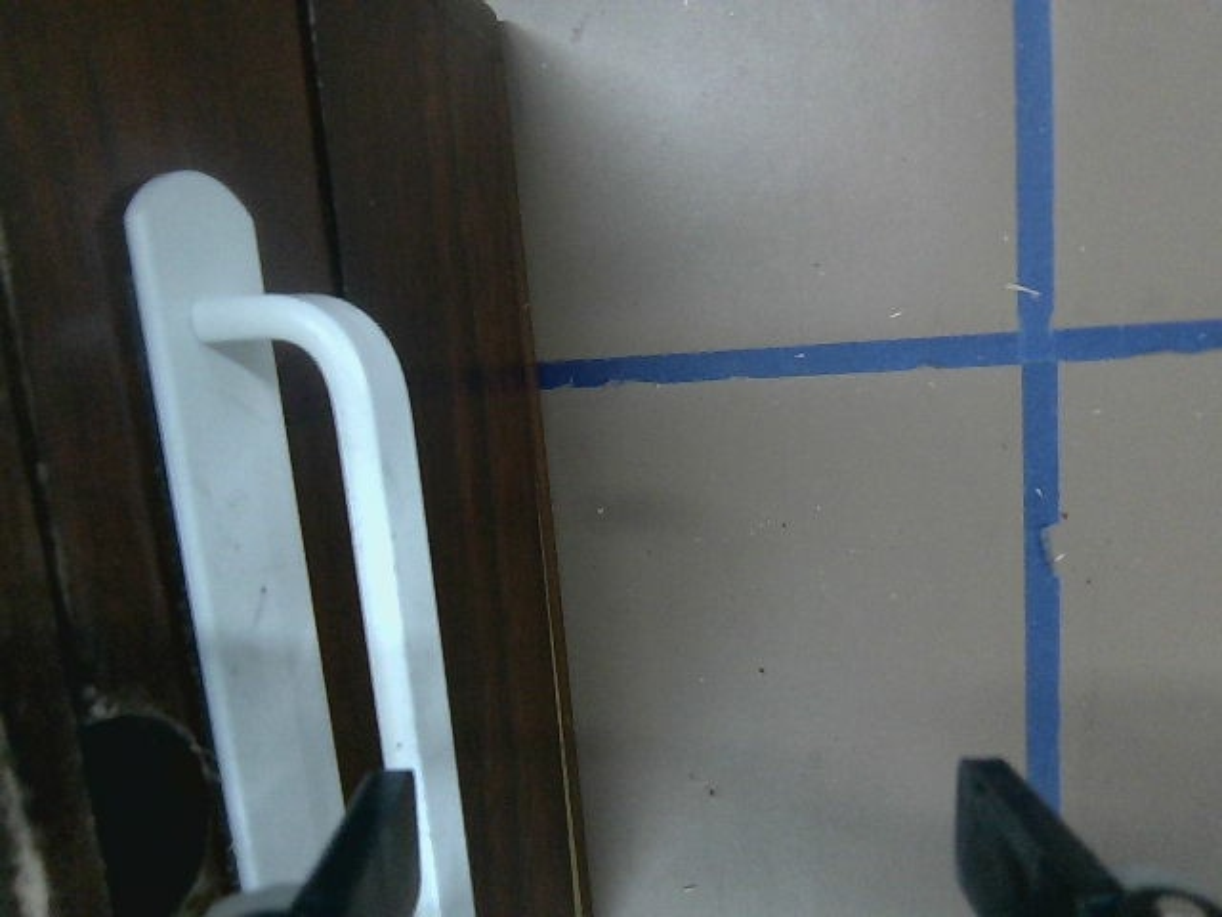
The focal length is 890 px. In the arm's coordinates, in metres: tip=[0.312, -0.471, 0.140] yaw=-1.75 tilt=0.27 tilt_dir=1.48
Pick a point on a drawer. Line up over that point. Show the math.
Drawer: at (428, 287)
Where the gripper would land: (769, 578)
Gap right in the image: about -0.080 m
Gap up in the image: about 0.094 m
Image right, in the arm's axes = (cos(yaw), sin(yaw)) = (cos(-1.75), sin(-1.75)) = (-0.178, -0.984)
Image up, in the arm's axes = (-sin(yaw), cos(yaw)) = (0.984, -0.178)
Move = gap right * image right + gap up * image up = -0.080 * (-0.178, -0.984) + 0.094 * (0.984, -0.178) = (0.107, 0.062) m
Goal = tip + move = (0.312, -0.471) + (0.107, 0.062) = (0.419, -0.409) m
Length of the move = sqrt(0.107^2 + 0.062^2) = 0.124 m
Lined up to begin with (within 0.02 m)? 0.124 >= 0.02, so no
